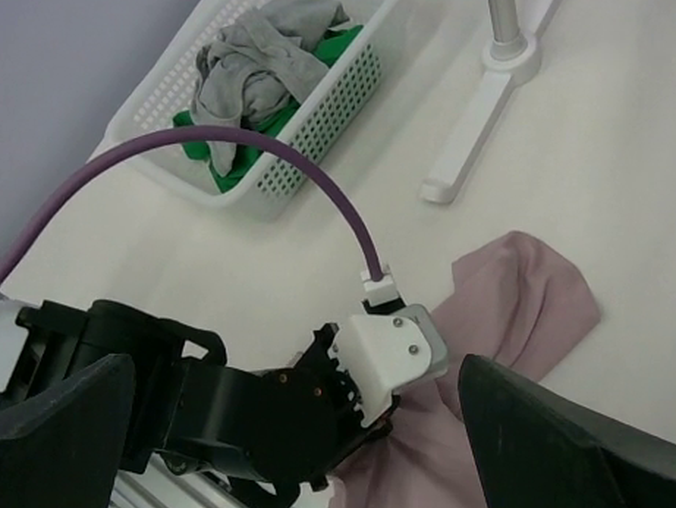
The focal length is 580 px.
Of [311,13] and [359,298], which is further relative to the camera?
[311,13]

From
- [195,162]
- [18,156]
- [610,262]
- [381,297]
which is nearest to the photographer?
[381,297]

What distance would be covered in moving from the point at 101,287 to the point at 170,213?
5.09 inches

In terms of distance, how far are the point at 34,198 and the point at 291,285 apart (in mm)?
530

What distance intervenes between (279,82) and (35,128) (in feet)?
1.49

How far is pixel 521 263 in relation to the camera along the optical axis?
51.3 centimetres

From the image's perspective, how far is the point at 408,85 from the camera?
0.68m

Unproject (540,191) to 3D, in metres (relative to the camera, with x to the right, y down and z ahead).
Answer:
(0.187, -0.057, 0.550)

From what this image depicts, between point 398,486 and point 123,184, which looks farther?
point 123,184

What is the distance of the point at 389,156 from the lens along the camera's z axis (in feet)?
2.10

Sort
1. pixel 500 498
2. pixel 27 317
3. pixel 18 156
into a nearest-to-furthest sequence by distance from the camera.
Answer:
pixel 500 498 < pixel 27 317 < pixel 18 156

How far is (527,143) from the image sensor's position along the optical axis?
0.58m

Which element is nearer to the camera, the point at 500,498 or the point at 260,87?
the point at 500,498

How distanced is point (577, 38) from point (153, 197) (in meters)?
0.53

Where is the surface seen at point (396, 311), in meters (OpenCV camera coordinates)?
(0.035, 0.036, 0.353)

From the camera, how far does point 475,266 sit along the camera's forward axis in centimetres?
53.6

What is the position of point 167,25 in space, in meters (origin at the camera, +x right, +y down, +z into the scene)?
(-0.290, -0.387, 0.980)

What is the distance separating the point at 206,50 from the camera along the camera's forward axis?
67.1cm

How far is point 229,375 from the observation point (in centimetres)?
27.6

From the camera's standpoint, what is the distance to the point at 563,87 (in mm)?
597

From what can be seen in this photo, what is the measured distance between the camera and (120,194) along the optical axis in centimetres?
79.2

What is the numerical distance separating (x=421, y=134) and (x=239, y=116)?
196mm

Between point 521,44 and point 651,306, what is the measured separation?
293 mm
